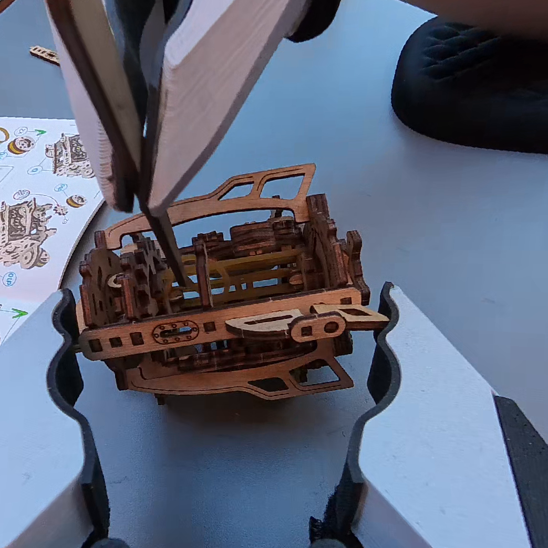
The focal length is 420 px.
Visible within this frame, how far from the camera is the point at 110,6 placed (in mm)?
80

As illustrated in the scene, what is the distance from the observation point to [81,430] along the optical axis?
0.239 feet

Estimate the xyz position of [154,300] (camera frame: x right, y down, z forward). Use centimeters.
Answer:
(-3.8, 0.9, 12.8)

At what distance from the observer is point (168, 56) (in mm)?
79

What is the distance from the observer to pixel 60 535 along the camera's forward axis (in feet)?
0.197

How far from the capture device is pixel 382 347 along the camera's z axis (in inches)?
4.02

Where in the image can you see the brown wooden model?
[216, 297]

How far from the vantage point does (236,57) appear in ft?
0.279

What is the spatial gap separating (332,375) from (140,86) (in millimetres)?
135

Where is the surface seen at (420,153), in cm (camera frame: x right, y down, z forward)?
(8.1, -6.6, 26.1)

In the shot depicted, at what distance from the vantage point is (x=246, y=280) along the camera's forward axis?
0.477ft

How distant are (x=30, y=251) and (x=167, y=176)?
0.575 ft

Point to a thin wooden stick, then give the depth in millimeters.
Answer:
(96,63), 63 millimeters

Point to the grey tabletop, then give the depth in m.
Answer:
(489, 254), 0.214 m

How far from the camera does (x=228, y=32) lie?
0.083 metres

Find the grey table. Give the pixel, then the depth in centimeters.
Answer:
[543, 308], 19.4 centimeters
